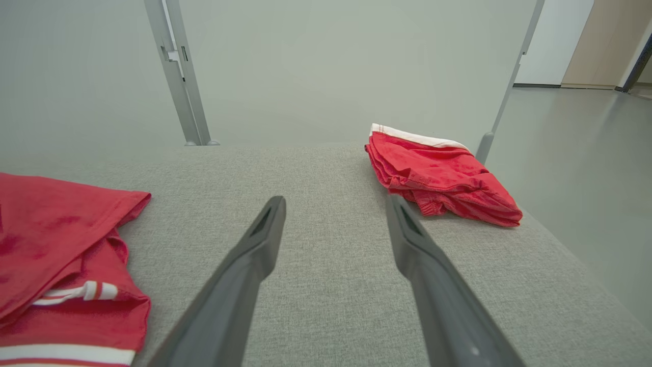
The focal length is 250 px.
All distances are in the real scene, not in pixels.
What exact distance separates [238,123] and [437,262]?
780 millimetres

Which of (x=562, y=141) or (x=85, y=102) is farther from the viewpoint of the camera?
(x=562, y=141)

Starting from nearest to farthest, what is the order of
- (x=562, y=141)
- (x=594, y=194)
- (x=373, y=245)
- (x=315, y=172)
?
(x=373, y=245)
(x=315, y=172)
(x=594, y=194)
(x=562, y=141)

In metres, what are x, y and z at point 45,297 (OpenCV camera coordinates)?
(-0.203, 0.081, 0.172)

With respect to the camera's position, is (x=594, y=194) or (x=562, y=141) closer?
(x=594, y=194)

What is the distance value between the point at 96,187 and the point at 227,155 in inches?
7.22

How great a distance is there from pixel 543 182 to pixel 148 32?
2.009 meters

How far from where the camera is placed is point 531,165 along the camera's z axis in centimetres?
166.4

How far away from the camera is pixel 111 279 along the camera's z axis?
0.191 metres

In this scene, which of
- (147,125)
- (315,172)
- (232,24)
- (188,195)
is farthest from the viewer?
(147,125)

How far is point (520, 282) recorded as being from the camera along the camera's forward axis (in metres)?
0.228

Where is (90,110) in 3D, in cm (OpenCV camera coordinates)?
(-66.5, -21.3, 69.4)

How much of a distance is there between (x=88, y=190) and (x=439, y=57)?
0.840m

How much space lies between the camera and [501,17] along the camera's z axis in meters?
0.692

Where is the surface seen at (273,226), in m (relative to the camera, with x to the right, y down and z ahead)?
(-0.019, 0.015, 0.095)

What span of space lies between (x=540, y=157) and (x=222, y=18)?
6.891ft

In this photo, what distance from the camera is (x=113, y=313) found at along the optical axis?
177 millimetres

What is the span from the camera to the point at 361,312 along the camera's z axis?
201mm

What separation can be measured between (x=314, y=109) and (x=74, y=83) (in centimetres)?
65.6

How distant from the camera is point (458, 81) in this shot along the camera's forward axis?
77.7 centimetres

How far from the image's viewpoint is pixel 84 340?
165 mm

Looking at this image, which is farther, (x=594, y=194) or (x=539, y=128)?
(x=539, y=128)

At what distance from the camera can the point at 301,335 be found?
18.6 centimetres
